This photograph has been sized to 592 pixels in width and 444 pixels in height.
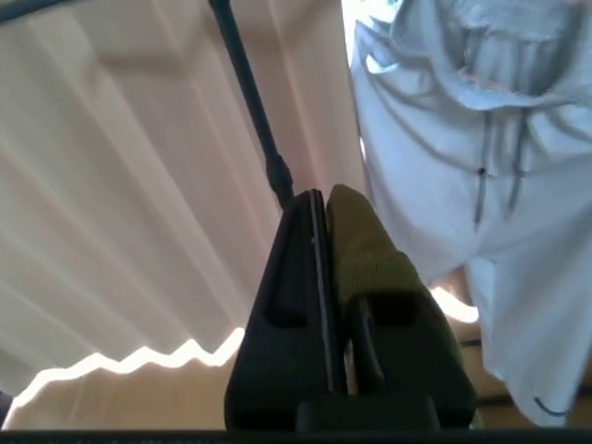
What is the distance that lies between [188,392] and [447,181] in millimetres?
1008

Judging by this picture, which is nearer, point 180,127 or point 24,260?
point 180,127

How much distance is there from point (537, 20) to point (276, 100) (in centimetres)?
37.3

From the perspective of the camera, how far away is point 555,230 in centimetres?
53.9

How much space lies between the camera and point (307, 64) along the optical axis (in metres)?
0.649

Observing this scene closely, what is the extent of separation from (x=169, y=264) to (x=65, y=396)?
75.1 centimetres

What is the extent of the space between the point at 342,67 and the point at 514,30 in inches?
10.79

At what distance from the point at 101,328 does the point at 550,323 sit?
1113 mm

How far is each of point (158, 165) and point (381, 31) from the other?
0.462 m

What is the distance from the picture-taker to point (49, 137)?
27.58 inches

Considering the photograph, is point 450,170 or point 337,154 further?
point 337,154

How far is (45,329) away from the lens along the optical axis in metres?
1.139

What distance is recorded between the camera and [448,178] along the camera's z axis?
650mm

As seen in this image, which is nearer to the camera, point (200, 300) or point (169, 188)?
point (169, 188)

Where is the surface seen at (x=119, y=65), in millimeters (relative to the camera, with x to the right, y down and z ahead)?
(-277, -244, 624)

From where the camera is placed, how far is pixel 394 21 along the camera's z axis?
0.548 meters

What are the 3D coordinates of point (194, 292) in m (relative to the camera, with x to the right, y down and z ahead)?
(-0.268, 0.186, 1.056)

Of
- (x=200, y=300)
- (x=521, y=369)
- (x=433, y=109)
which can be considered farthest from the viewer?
(x=200, y=300)

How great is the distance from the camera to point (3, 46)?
23.18 inches

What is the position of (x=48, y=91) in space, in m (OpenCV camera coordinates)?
(-0.399, -0.210, 0.642)

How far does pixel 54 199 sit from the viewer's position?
0.801 metres

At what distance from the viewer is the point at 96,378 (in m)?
1.338

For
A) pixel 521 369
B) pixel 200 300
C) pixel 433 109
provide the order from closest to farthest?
pixel 433 109
pixel 521 369
pixel 200 300
